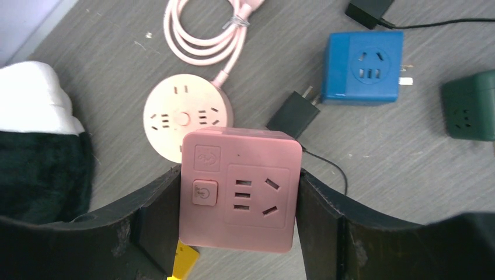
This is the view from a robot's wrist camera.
Prompt: Checking alignment with the blue plug near (363, 53): does the arm go left or right?
Response: Right

Prompt: Is the separation between the pink square plastic plug block near (239, 176) and the tool tip below 6cm?
Response: Yep

Prompt: Given the gripper's current pointing direction, how far ahead of the fingertips is the blue plug near (363, 53)? (Unit: centimetres)
Response: 11.3cm

